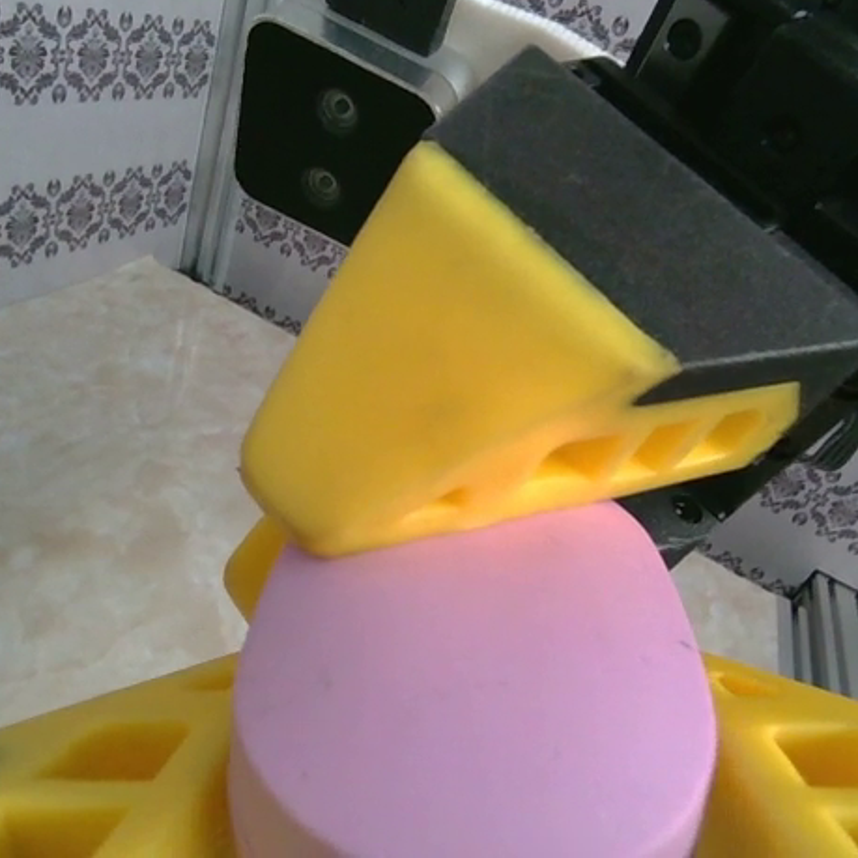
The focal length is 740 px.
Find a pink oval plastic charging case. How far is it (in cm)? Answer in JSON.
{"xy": [490, 694], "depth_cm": 6.4}
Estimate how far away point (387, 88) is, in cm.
13.8
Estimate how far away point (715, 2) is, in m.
0.109
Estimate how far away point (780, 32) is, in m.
0.099
